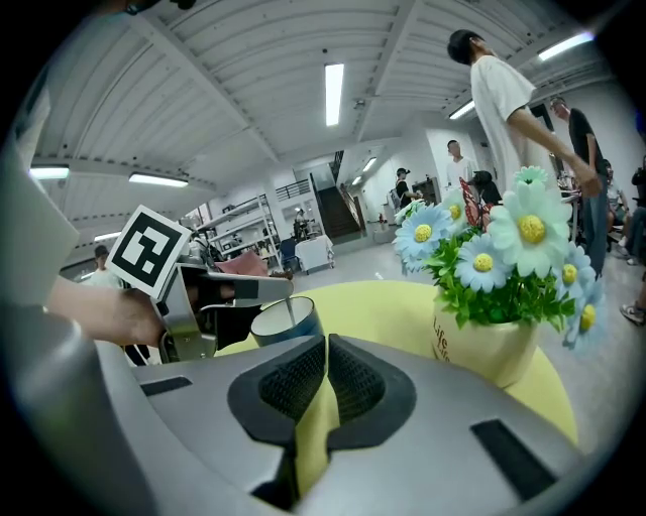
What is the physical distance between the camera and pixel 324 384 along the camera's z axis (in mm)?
162

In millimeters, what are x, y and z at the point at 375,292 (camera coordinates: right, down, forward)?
(121, 77, 350)

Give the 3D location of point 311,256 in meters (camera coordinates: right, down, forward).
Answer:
(-0.290, -0.084, 3.155)

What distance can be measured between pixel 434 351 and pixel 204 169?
14.774 feet

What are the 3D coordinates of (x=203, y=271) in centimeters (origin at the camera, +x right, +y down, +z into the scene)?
(-10.7, 1.0, 11.3)

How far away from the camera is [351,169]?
5.123 meters

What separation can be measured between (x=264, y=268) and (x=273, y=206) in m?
2.040

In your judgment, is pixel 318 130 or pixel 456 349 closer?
pixel 456 349

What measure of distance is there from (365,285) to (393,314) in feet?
0.477

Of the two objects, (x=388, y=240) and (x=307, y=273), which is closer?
(x=307, y=273)

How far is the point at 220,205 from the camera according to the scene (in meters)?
4.967

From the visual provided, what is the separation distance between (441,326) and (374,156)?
6.036m

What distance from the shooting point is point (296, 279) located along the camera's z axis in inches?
127.61

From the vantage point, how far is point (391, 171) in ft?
14.181

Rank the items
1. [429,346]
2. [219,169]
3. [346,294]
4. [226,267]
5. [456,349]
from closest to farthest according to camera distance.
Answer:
[456,349]
[429,346]
[346,294]
[226,267]
[219,169]

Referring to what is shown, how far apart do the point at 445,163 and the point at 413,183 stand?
1.050 m

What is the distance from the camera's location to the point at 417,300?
26.9cm

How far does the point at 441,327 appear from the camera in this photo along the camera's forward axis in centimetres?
13.1

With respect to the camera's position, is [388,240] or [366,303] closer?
[366,303]

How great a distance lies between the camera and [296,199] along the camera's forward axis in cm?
516.9

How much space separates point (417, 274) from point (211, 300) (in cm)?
222.5

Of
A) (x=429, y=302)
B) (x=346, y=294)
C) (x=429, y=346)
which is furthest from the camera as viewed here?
(x=346, y=294)

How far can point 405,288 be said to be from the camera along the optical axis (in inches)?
12.78
